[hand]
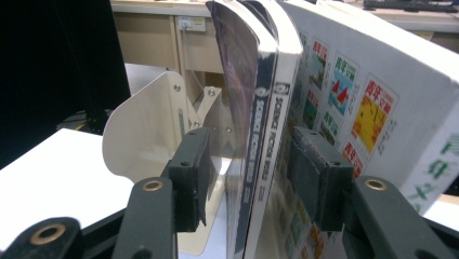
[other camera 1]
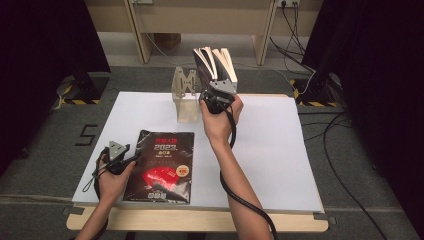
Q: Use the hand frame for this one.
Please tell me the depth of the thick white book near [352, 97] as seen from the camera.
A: 4.9 inches
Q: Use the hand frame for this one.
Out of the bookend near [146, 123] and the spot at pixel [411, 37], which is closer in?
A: the spot at pixel [411, 37]
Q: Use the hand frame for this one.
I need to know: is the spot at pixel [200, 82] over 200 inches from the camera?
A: no
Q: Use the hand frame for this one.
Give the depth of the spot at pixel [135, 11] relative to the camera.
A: 56.7 inches
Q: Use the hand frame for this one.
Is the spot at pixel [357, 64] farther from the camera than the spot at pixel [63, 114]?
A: no
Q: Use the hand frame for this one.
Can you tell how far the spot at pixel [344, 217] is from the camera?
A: 2.9 inches
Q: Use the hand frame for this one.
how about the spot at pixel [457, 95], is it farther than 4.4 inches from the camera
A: no
